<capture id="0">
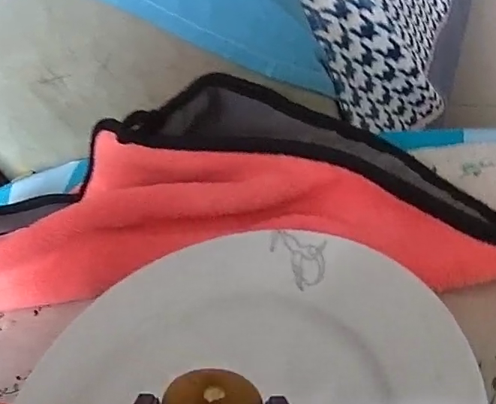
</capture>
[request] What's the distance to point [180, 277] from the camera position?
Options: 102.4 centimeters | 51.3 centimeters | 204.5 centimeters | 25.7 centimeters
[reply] 25.7 centimeters
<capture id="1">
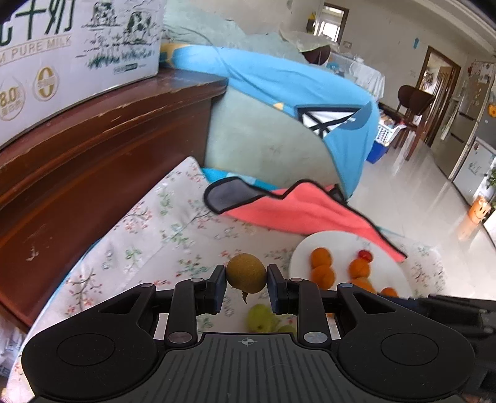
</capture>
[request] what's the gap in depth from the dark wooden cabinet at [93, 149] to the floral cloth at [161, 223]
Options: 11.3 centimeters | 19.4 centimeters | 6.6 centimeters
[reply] 11.3 centimeters
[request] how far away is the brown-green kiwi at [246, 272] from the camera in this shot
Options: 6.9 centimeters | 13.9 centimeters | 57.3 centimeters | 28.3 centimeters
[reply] 13.9 centimeters
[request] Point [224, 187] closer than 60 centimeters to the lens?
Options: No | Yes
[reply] Yes
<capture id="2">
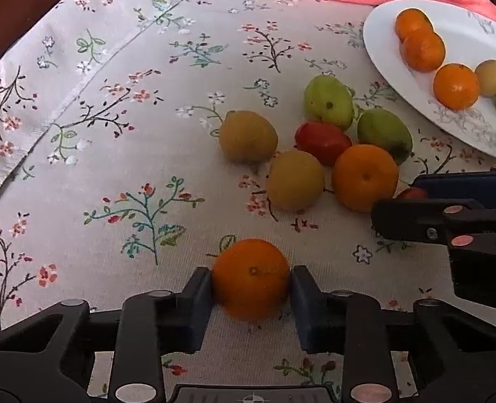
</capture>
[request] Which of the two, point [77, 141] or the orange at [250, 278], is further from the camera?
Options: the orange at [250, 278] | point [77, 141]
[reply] point [77, 141]
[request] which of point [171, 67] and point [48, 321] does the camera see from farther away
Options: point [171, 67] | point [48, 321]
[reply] point [171, 67]
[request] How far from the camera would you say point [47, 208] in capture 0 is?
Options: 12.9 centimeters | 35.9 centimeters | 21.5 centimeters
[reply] 35.9 centimeters
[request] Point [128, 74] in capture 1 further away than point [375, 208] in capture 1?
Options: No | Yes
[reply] No
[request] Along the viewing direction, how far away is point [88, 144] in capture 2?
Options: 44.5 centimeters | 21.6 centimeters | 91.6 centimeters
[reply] 21.6 centimeters
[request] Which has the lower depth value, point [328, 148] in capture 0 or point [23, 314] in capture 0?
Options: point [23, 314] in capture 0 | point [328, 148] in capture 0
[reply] point [328, 148] in capture 0
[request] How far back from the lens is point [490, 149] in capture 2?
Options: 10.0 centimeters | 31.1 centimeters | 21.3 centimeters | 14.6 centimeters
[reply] 21.3 centimeters
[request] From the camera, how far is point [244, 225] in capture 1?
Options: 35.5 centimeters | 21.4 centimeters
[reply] 35.5 centimeters
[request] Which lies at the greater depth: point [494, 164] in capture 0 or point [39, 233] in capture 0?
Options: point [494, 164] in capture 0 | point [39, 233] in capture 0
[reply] point [39, 233] in capture 0
